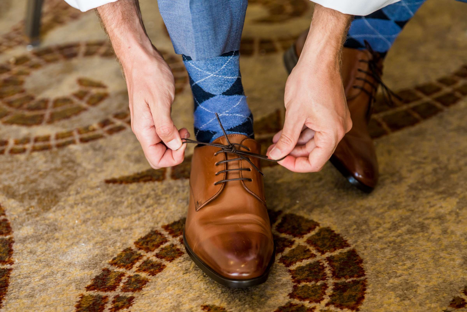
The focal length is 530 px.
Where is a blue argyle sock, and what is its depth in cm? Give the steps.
Location: (218, 97)
Opposite edges: (211, 57), (228, 133)
Apparent span = sqrt((228 - 211)^2 + (133 - 57)^2) = 78 px
Physical span: about 10.2 cm
Depth = focal length * physical span / apparent span = 530 * 10.2 / 78 = 69.3 cm
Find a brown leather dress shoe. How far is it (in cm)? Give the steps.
Location: (359, 109)
Opposite edges: (344, 48), (368, 191)
Apparent span = sqrt((368 - 344)^2 + (191 - 48)^2) = 145 px
Physical span: about 21.5 cm
Depth = focal length * physical span / apparent span = 530 * 21.5 / 145 = 78.6 cm
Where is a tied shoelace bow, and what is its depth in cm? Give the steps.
Location: (233, 151)
Opposite edges: (181, 139), (264, 173)
Apparent span = sqrt((264 - 181)^2 + (173 - 139)^2) = 90 px
Physical span: about 11.2 cm
Depth = focal length * physical span / apparent span = 530 * 11.2 / 90 = 66.0 cm
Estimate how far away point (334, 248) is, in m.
0.66
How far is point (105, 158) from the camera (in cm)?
82.6
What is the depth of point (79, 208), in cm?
73.2
